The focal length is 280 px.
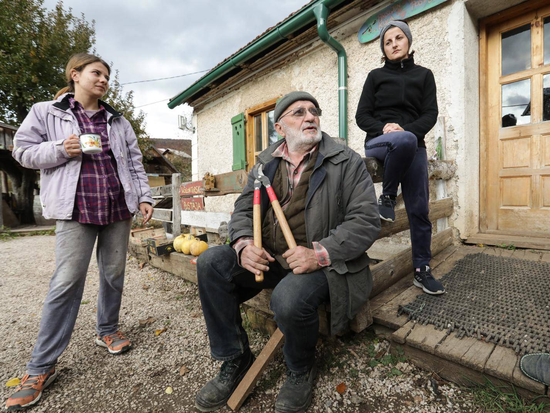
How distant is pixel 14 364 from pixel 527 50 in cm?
584

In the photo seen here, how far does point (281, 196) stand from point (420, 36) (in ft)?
10.9

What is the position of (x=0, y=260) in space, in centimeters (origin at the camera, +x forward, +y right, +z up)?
(564, -527, -105)

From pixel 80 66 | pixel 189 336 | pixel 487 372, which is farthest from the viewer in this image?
pixel 189 336

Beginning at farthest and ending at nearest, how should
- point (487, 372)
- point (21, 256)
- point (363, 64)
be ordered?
1. point (21, 256)
2. point (363, 64)
3. point (487, 372)

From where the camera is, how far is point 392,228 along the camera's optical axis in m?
2.34

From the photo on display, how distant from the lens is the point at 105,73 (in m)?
2.10

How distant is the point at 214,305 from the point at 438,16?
4.10 meters

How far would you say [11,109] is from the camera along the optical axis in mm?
12918

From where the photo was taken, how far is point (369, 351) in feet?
6.05

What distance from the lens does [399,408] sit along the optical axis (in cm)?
147

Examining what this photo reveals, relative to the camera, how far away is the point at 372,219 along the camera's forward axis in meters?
1.50

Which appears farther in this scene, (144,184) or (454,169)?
(454,169)

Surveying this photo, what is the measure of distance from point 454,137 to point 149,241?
414cm

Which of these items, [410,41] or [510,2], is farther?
[510,2]

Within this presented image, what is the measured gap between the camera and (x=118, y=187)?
2.16 metres

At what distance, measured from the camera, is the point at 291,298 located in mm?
1403

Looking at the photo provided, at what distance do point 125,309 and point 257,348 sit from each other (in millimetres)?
1831

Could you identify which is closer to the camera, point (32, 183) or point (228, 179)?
point (228, 179)

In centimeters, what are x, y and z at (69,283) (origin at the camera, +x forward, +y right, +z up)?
(189, -133, -50)

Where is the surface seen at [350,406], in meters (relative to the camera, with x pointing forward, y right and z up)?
(1.53, 0.41, -1.09)

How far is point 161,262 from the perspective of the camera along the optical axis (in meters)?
4.16

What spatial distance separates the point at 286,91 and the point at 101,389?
4943mm
